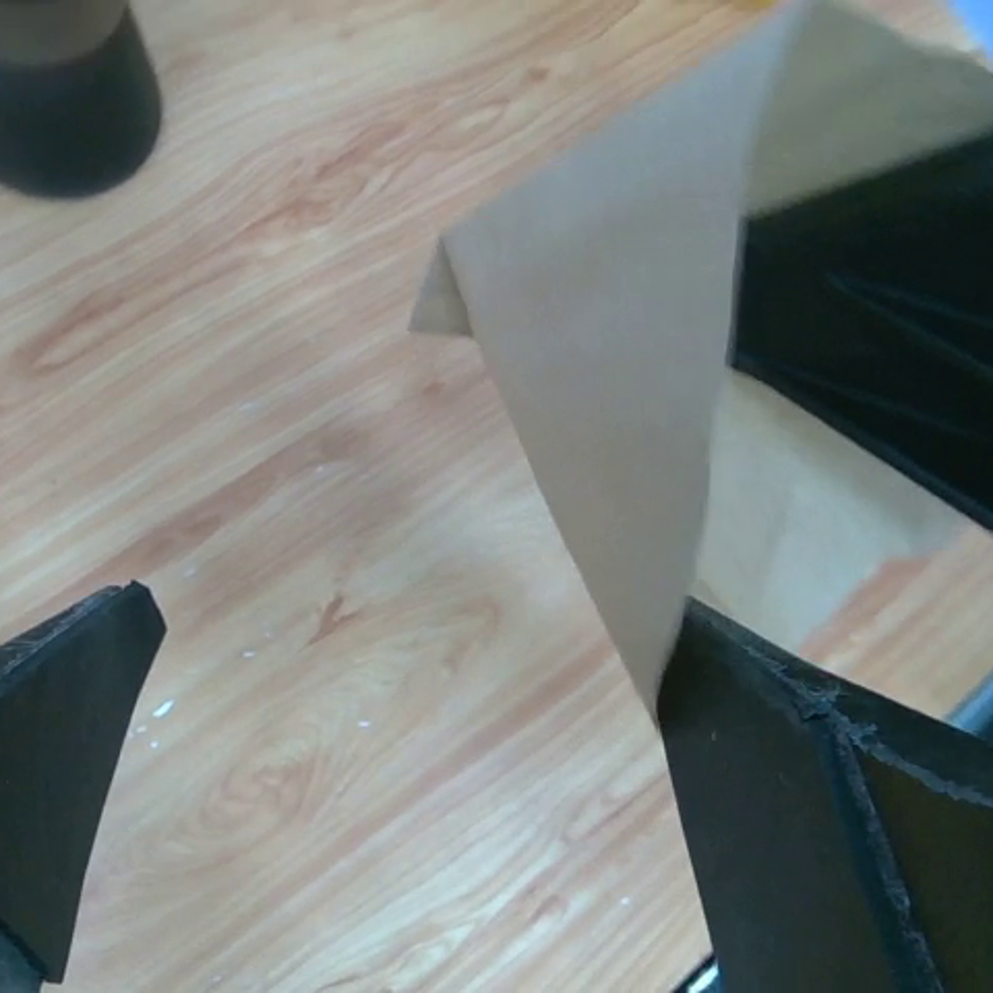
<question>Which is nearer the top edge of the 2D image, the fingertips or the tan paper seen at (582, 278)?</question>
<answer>The tan paper seen at (582, 278) is closer to the top edge than the fingertips.</answer>
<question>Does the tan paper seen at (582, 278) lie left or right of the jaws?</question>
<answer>Right.</answer>
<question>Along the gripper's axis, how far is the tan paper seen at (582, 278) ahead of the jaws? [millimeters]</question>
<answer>The tan paper seen at (582, 278): 24 millimeters.</answer>
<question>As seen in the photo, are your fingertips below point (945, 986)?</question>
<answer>No.</answer>
